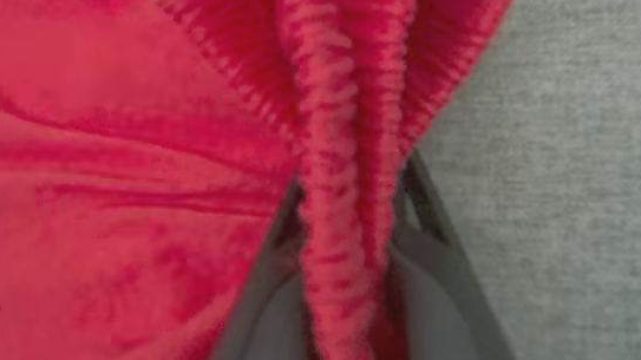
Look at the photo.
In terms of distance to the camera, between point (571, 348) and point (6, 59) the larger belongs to point (6, 59).
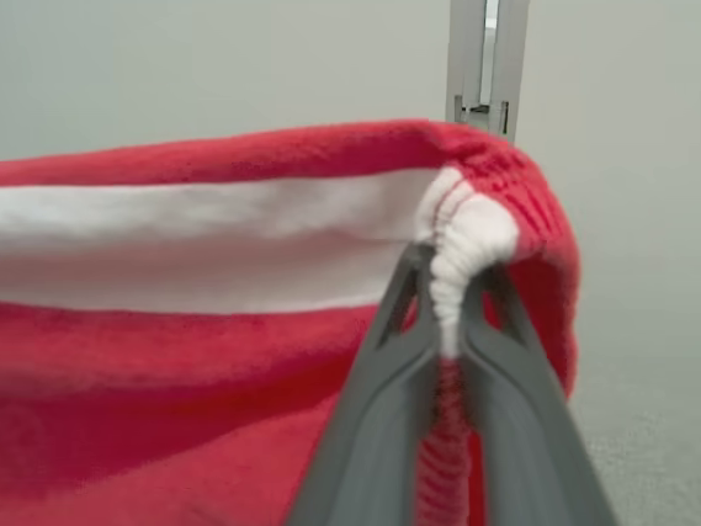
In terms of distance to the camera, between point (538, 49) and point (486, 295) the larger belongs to point (538, 49).
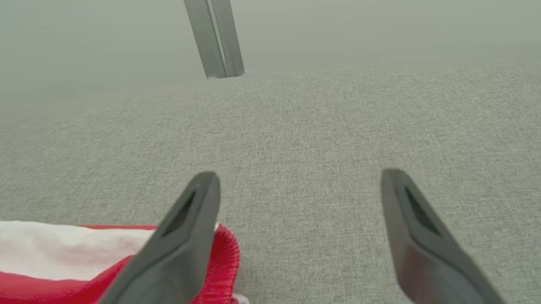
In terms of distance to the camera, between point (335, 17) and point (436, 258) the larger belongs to point (335, 17).
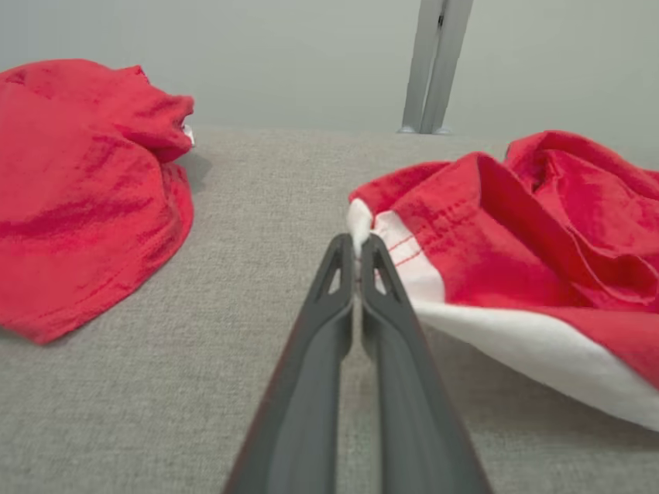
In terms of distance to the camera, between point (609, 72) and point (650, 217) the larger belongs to point (609, 72).
